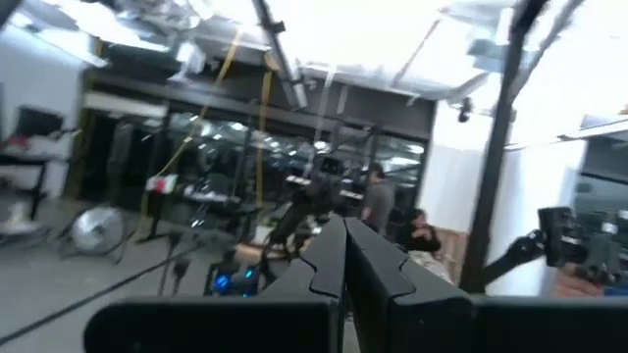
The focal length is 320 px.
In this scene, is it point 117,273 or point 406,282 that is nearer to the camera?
point 406,282

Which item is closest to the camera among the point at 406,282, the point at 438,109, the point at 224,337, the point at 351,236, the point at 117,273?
the point at 224,337

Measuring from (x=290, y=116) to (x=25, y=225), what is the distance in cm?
306.3

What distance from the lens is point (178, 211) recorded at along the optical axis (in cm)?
392.7

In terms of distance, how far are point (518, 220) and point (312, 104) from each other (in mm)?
2758

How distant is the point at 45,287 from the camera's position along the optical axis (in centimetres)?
246.7

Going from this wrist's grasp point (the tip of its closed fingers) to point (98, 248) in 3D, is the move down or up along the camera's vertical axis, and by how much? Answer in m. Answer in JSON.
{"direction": "down", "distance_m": 0.712}

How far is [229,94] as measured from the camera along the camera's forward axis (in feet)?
12.979

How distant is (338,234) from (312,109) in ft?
12.998

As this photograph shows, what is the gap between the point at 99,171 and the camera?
4017mm

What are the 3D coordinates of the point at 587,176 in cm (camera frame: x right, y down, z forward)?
(291.0, -3.6, 336.9)

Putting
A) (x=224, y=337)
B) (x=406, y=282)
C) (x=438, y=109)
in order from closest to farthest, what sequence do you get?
(x=224, y=337) → (x=406, y=282) → (x=438, y=109)

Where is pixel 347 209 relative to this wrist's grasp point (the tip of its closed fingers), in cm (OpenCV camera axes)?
(6.5, 5.2, 64.5)

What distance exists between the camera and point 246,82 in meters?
3.932

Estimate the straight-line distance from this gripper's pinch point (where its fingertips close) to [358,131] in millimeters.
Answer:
3887

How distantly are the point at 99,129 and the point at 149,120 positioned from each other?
2.165 feet

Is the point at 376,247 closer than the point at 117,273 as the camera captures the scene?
Yes

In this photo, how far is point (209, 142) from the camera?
13.058ft

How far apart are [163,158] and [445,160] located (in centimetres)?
353.2

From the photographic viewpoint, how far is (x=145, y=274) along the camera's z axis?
3.100 meters

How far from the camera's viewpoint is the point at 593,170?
11.004ft

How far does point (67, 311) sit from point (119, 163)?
2.232 meters

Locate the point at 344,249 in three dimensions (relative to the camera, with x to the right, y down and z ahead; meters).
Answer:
(0.007, 0.018, 0.081)

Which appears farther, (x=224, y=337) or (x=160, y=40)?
(x=160, y=40)

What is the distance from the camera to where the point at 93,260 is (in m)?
3.140

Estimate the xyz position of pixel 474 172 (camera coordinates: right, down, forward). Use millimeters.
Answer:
(1954, -90, 3901)

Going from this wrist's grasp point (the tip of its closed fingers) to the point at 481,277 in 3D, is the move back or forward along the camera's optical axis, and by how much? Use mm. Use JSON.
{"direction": "forward", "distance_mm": 606}
